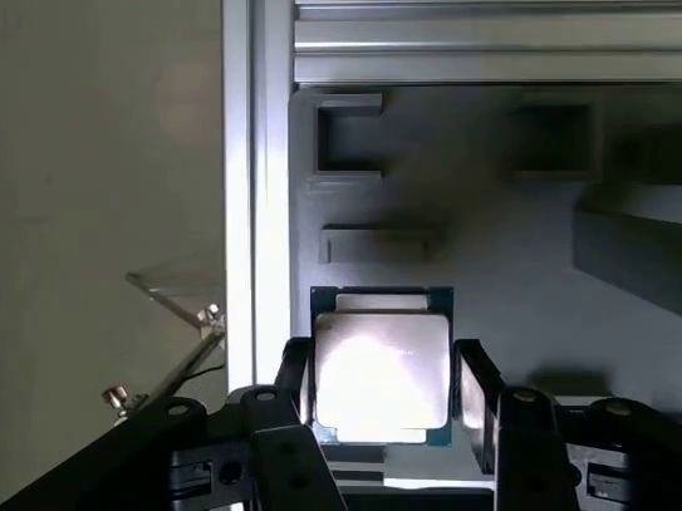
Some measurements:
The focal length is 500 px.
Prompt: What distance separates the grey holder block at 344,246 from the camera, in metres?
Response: approx. 0.242 metres

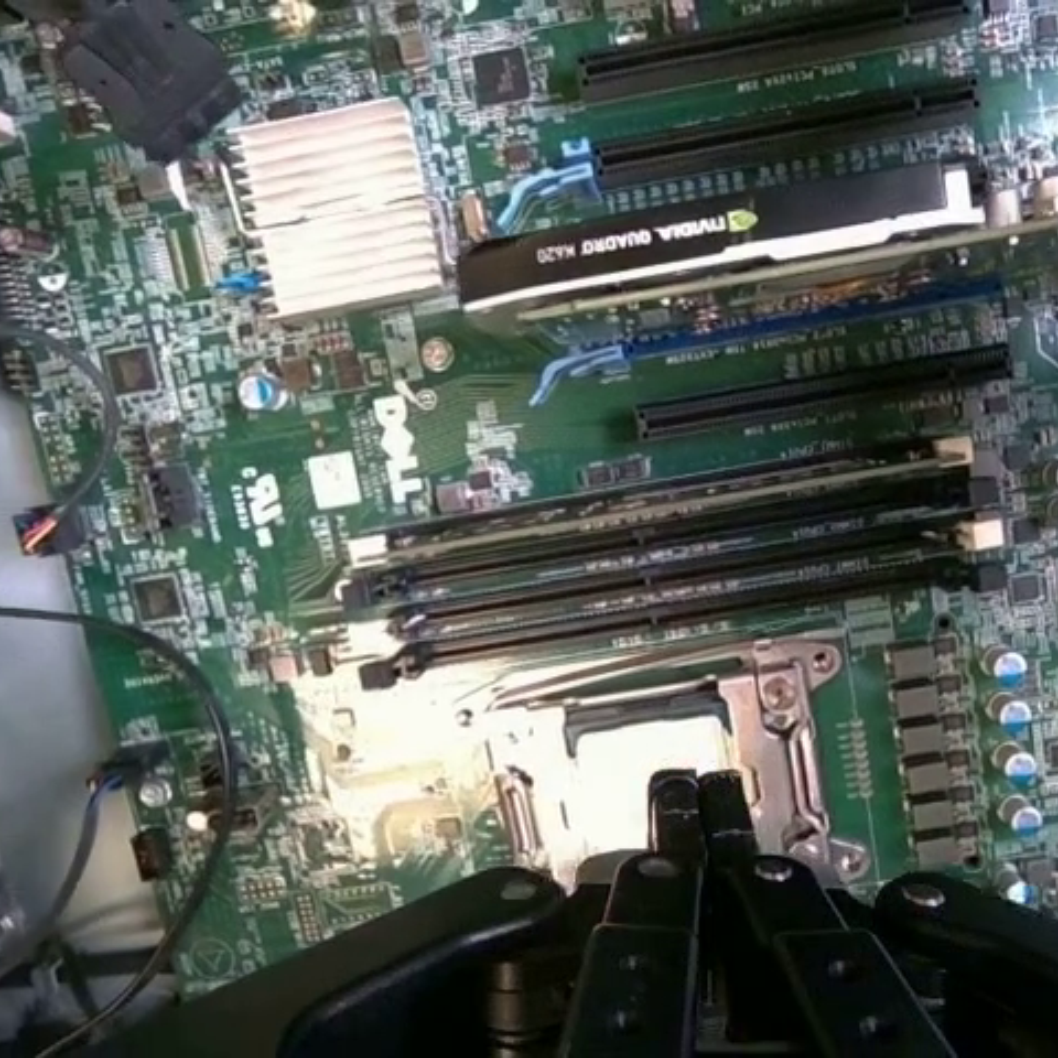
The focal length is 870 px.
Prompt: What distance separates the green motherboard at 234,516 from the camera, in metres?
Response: approx. 0.224 metres

